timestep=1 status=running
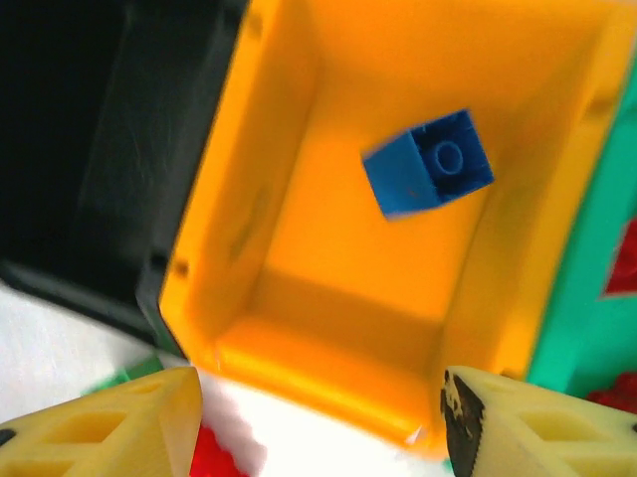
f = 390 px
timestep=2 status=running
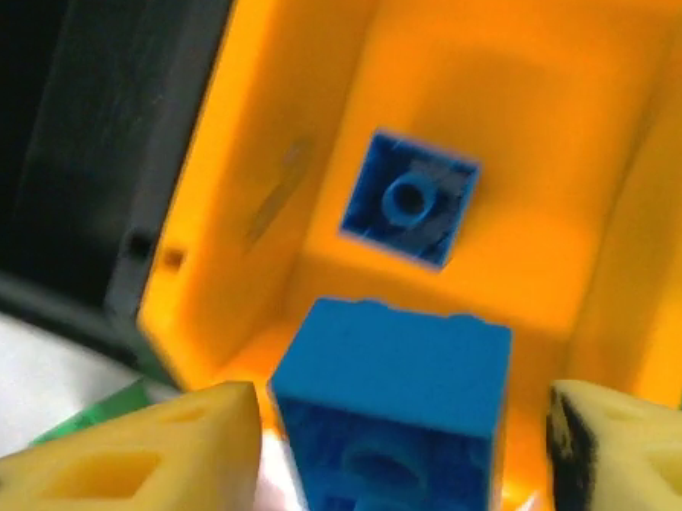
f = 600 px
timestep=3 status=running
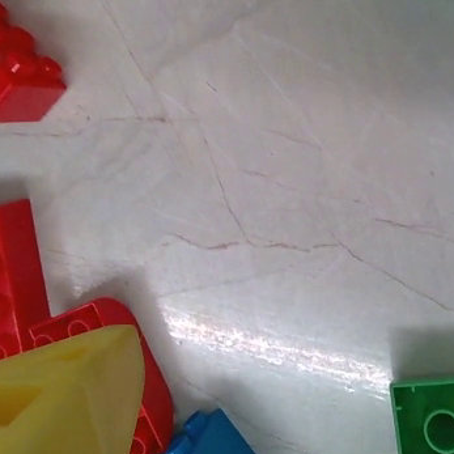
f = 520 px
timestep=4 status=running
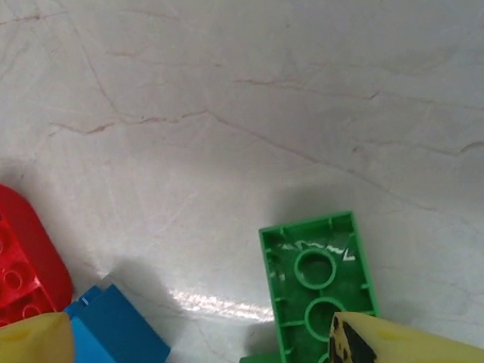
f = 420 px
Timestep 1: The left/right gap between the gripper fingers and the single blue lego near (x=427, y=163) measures 1.6 inches right.
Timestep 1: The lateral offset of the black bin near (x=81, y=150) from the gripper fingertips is 5.4 inches left.
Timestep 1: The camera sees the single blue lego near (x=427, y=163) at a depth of 5.9 inches.
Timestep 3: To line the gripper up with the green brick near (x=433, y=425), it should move 1.7 inches right and 3.2 inches down.
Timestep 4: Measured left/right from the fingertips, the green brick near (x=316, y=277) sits 1.5 inches right.
